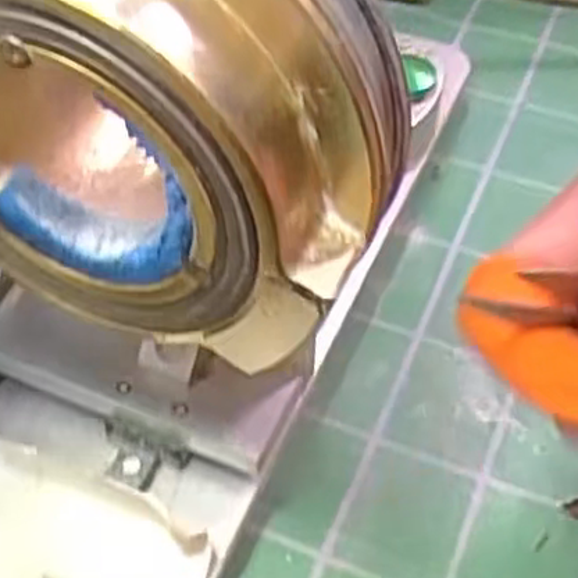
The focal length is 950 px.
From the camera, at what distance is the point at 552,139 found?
42.1 centimetres

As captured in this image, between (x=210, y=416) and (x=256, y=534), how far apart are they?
0.156 feet

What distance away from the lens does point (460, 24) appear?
0.473 metres

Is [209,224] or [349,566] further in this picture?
[349,566]

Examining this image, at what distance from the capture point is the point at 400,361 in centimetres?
34.7

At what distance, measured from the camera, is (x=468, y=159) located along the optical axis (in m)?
0.413

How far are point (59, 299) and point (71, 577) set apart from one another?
9.1 cm

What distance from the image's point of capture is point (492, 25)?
468 millimetres

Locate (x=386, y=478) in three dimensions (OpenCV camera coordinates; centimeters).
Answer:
(3.2, 6.3, 31.7)

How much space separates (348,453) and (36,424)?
10.5cm

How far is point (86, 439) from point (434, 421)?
0.119m

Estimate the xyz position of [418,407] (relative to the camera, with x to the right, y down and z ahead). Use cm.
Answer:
(4.5, 4.2, 33.4)

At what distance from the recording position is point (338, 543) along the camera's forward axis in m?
0.302

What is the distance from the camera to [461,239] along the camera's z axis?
38.4 cm

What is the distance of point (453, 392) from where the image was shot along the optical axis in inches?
13.31

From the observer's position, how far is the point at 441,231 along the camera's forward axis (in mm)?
387

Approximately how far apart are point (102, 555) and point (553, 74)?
30.5cm

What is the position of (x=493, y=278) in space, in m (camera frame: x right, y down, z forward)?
(0.047, -0.002, 0.222)

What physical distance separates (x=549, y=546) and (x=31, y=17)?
0.746 ft
